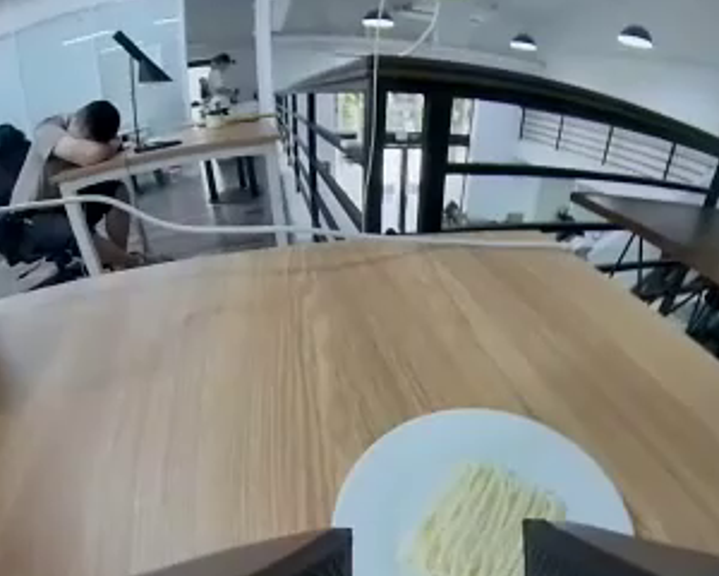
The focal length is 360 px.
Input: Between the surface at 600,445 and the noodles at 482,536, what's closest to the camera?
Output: Should be the noodles at 482,536.
